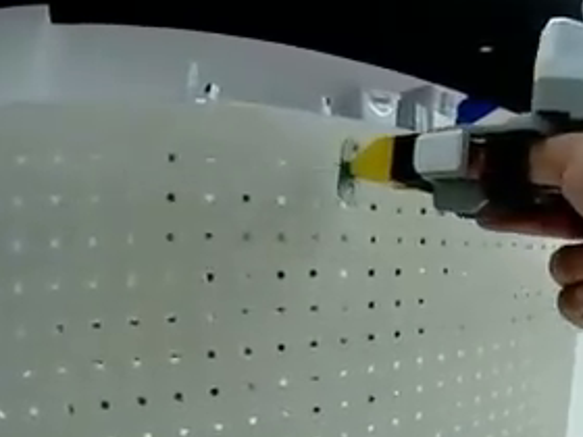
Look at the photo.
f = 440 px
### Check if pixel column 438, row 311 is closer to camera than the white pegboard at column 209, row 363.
nope

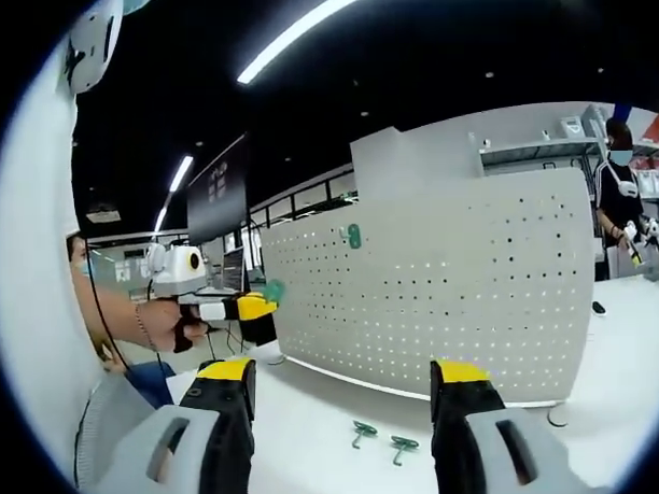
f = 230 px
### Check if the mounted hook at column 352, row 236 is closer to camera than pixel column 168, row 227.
yep

